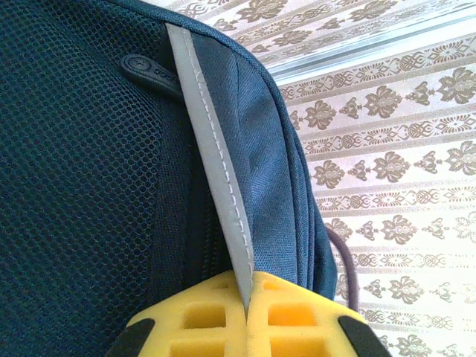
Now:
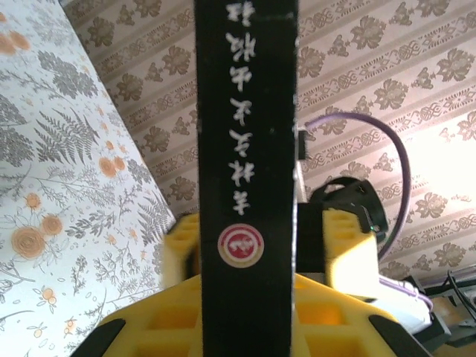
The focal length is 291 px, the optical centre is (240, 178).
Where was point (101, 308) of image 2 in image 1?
out of view
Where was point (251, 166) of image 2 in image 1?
out of view
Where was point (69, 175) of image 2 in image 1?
hidden
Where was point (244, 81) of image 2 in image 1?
out of view
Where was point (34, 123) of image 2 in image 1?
hidden
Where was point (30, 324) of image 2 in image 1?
out of view
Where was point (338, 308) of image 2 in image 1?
on the gripper
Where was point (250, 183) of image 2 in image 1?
moved
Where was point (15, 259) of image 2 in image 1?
out of view
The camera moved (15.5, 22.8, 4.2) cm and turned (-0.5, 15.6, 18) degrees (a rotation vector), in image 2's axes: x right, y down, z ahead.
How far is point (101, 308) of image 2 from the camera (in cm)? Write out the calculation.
Same point in image 1: out of view, so can't triangulate
Depth ≈ 40.0 cm
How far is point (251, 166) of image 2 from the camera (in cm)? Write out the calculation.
Same point in image 1: out of view, so can't triangulate
Depth ≈ 4.8 cm
